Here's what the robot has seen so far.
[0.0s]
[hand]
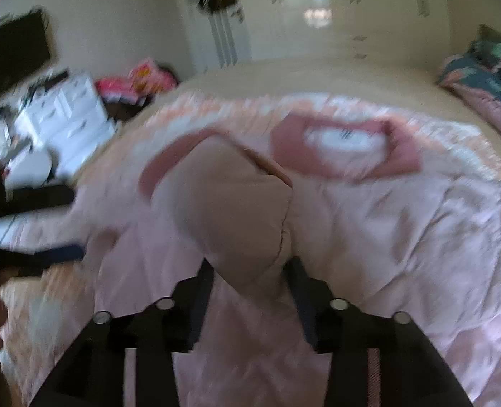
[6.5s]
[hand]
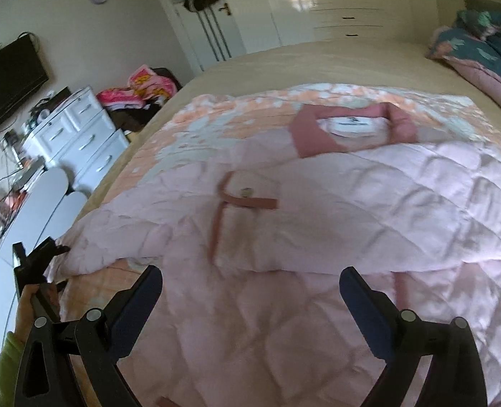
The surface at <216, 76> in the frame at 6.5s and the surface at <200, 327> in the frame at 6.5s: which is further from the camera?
The surface at <216, 76> in the frame at 6.5s is further away.
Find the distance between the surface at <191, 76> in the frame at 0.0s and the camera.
Roughly 2.704 m.
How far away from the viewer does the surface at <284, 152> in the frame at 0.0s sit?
Estimated at 0.272 m.
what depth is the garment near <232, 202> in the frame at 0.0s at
About 0.116 m.
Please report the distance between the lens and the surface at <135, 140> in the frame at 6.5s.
Roughly 0.696 m from the viewpoint.
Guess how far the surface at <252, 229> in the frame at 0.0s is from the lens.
Approximately 0.113 m.
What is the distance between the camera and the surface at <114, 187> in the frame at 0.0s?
Approximately 0.285 m.
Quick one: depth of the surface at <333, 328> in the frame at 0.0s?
Its depth is about 0.067 m.
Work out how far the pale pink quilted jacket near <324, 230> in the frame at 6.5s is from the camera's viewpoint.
About 0.197 m from the camera.
